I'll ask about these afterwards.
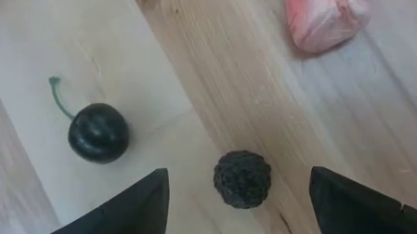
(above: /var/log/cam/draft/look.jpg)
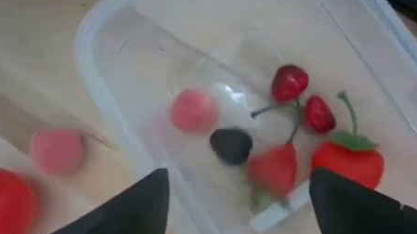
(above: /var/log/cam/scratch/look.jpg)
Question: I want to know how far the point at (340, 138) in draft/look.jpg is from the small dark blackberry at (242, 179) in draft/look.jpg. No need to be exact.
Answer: 43 millimetres

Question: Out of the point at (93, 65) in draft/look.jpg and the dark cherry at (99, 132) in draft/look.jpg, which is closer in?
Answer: the dark cherry at (99, 132) in draft/look.jpg

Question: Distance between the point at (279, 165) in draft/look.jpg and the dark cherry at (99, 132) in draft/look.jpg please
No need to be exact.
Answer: 76 millimetres

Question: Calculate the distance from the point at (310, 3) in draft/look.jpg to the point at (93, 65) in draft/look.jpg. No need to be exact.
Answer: 100 millimetres

